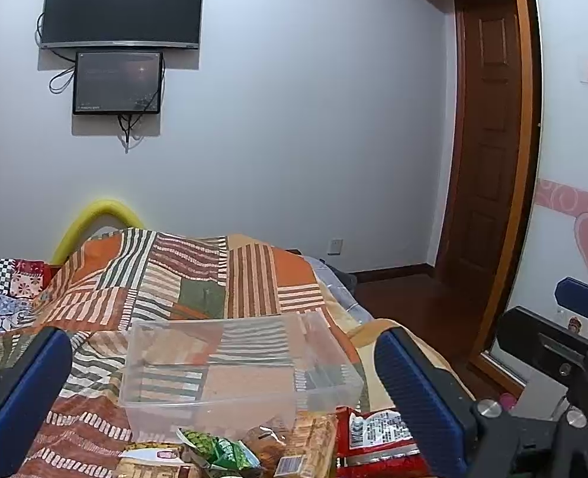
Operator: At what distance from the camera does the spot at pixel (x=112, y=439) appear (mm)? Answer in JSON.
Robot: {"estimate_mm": 328}
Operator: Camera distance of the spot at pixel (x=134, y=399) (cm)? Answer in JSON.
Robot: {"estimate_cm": 35.0}
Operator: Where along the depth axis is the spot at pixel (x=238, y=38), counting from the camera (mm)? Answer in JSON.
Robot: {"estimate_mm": 1566}
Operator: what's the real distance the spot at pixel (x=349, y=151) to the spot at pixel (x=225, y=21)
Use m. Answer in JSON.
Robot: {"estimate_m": 0.978}
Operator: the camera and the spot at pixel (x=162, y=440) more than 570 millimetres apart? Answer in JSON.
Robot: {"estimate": false}
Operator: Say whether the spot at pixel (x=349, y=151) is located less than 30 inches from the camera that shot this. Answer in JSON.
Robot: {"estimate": false}
